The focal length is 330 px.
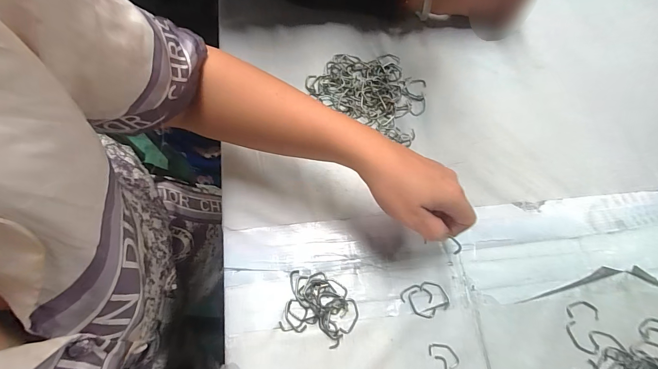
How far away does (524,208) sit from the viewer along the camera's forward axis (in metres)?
0.391

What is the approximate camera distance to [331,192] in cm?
39.6

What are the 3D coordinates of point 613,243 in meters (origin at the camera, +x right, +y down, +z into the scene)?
(0.323, 0.067, 0.373)

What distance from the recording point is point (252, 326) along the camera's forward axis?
13.28 inches

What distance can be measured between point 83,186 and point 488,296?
1.216 ft

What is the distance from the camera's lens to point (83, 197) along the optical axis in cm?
18.2

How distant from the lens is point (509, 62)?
474 mm

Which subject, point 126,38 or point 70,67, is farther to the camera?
point 126,38

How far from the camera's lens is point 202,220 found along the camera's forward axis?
0.488m

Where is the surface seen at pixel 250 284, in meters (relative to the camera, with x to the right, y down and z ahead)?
(-0.085, 0.108, 0.353)

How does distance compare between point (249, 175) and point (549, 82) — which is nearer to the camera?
point (249, 175)

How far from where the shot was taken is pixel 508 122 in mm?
435

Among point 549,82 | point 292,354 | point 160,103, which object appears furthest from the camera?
point 549,82

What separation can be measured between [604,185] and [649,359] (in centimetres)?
18.9

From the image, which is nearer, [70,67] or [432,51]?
[70,67]

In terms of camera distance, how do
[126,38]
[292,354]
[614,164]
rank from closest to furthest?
[126,38]
[292,354]
[614,164]

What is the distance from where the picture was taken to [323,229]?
0.377 metres

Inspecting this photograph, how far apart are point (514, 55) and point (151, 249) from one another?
0.539m

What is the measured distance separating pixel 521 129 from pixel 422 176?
0.790 ft

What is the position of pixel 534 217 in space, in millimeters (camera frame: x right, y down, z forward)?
(242, 39, 387)

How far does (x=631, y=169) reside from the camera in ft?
1.347

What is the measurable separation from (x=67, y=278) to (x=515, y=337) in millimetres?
387
